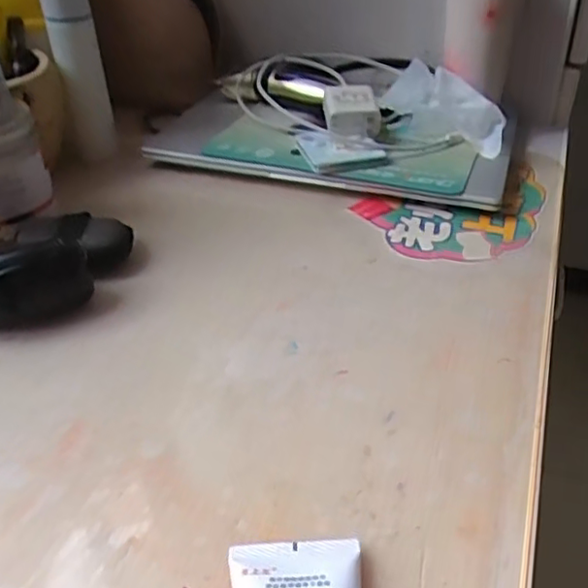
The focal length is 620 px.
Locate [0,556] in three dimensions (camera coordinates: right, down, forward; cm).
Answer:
(-14.0, 12.6, 30.8)

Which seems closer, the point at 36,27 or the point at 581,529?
the point at 36,27

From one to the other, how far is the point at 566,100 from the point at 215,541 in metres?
1.30

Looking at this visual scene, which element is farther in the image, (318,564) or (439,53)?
(439,53)

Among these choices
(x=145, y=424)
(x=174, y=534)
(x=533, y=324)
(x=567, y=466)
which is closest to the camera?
(x=174, y=534)

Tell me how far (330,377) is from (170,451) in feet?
0.35

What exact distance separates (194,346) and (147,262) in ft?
0.34

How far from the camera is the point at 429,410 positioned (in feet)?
1.22

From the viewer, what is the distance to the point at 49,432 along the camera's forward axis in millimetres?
367

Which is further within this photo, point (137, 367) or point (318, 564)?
point (137, 367)

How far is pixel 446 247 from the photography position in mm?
502

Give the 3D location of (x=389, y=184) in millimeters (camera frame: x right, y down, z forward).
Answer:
(85, -97, 549)

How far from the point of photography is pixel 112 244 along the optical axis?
0.48 m

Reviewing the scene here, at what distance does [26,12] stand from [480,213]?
42.9 cm

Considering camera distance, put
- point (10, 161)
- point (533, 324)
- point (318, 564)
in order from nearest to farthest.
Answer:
1. point (318, 564)
2. point (533, 324)
3. point (10, 161)

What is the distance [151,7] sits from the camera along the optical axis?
0.61 metres

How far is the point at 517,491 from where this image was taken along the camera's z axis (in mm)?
326

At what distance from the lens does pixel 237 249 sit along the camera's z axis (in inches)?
19.77

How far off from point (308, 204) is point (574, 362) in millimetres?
902

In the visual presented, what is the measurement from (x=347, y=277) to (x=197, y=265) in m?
0.12

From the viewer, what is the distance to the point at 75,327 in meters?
0.43

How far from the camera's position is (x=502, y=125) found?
0.58m

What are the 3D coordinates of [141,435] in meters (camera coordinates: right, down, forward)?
(-0.087, 0.081, 0.362)
